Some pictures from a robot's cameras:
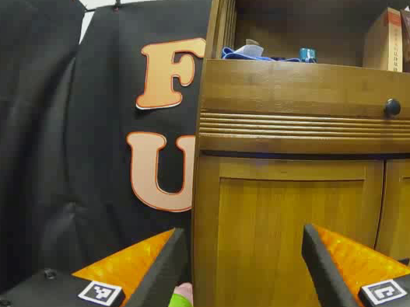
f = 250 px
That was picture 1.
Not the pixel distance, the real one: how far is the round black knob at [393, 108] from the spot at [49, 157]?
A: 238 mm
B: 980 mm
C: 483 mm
B: 980 mm
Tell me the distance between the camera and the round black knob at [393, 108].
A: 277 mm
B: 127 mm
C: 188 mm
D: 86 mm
A: 277 mm
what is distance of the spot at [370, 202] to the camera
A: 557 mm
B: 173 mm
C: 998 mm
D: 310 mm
D: 310 mm
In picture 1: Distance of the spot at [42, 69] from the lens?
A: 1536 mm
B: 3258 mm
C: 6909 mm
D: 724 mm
D: 724 mm
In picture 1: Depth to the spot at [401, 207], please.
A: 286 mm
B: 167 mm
A: 286 mm
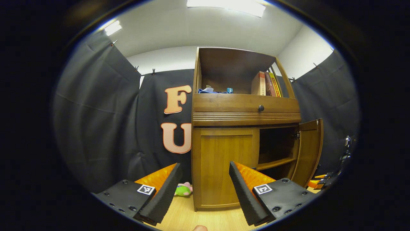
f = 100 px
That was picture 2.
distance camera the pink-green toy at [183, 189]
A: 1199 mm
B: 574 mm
B: 574 mm
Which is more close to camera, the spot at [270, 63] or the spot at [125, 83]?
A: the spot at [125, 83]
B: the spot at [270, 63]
B: the spot at [270, 63]
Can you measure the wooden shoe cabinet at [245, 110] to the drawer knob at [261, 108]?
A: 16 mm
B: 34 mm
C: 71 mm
C: 71 mm
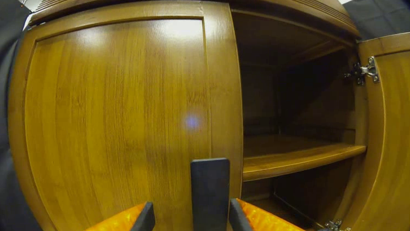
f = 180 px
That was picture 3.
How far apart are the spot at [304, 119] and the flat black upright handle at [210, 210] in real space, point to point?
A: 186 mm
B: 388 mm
B: 388 mm
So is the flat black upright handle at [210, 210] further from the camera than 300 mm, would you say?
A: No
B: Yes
A: No
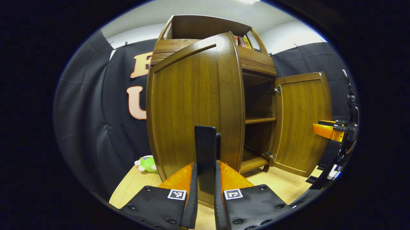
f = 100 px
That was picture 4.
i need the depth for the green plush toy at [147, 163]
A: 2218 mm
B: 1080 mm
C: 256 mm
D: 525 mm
D: 525 mm
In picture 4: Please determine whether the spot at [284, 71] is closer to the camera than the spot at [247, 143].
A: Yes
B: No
B: No
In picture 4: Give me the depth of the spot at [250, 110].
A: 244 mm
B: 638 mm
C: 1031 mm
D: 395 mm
B: 638 mm
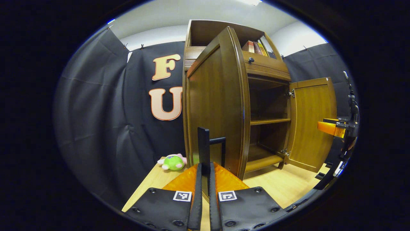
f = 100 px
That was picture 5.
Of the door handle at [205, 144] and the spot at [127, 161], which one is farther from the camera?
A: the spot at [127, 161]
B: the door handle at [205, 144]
A: the spot at [127, 161]
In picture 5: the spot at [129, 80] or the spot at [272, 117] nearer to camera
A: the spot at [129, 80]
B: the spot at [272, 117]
B: the spot at [272, 117]
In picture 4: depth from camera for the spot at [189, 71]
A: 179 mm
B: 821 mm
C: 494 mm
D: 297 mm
A: 179 mm
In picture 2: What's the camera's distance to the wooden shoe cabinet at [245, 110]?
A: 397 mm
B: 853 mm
A: 397 mm
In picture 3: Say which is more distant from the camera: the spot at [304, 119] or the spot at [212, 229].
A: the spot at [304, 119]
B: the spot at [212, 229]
A: the spot at [304, 119]
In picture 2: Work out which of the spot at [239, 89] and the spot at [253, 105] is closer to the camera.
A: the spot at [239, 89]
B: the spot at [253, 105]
B: the spot at [253, 105]
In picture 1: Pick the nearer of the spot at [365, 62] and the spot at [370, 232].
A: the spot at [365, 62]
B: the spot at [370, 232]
B: the spot at [370, 232]
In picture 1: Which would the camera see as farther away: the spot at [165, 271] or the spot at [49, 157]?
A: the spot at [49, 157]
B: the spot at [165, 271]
A: the spot at [49, 157]
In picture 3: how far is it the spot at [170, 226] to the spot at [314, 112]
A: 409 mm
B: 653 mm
A: 409 mm
